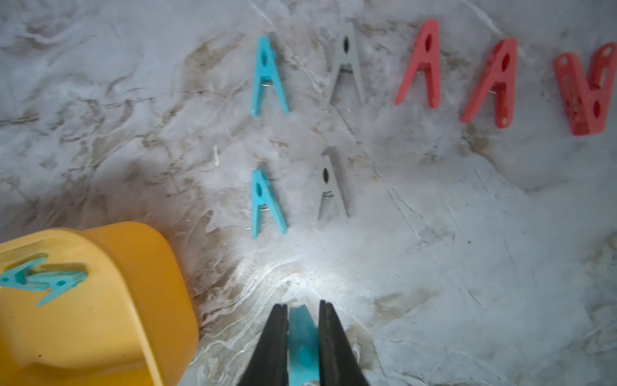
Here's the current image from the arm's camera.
measured distance pixel x=161, y=346 to pixel x=262, y=126 (cm) = 17.2
pixel x=250, y=15 range from camera (cm) = 17.5
Euclidean pixel x=250, y=15–pixel x=241, y=192 (cm) = 13.6
